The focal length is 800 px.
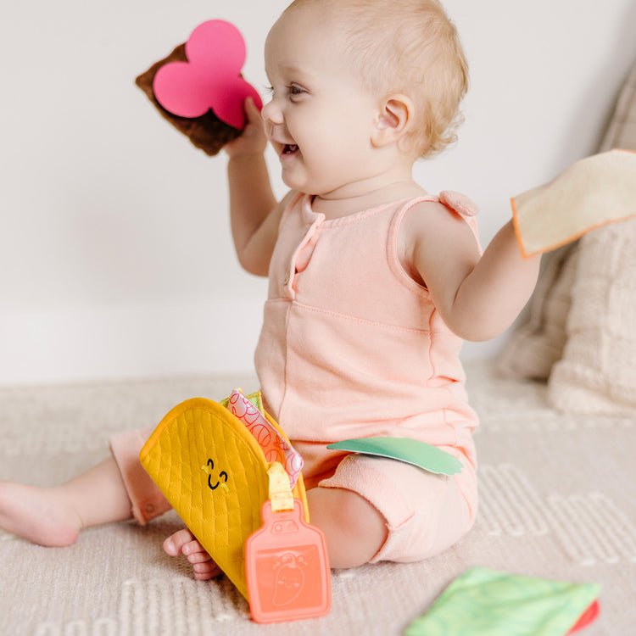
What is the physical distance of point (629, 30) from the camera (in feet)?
4.20

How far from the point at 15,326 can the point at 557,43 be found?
1.00 meters

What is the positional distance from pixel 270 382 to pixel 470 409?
212 mm

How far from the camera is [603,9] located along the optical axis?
127 centimetres

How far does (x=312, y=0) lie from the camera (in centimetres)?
75

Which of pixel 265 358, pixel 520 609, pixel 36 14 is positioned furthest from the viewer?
pixel 36 14

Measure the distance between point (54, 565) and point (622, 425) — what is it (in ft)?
2.55

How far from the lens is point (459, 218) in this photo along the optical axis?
2.42 feet

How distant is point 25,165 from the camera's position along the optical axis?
49.1 inches

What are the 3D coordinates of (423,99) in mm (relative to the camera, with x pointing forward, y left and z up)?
(760, -101, 208)

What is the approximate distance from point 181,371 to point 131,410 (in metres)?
0.19

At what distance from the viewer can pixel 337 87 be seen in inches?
29.4

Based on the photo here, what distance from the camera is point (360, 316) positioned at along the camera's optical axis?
2.56ft

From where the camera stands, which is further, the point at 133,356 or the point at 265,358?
the point at 133,356

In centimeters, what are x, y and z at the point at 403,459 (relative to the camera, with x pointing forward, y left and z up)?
(72, -8, -13)

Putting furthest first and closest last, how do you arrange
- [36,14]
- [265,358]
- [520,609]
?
[36,14], [265,358], [520,609]

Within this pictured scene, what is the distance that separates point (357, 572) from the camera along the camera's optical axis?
742mm

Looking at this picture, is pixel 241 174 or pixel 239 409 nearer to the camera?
pixel 239 409

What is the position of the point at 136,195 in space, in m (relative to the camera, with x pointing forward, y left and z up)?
(1.29, 0.29, 0.20)

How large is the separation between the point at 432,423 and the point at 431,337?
0.29 feet

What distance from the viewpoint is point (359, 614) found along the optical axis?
0.67 metres

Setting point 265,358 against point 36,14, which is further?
point 36,14

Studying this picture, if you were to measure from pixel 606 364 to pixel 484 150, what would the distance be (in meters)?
0.41
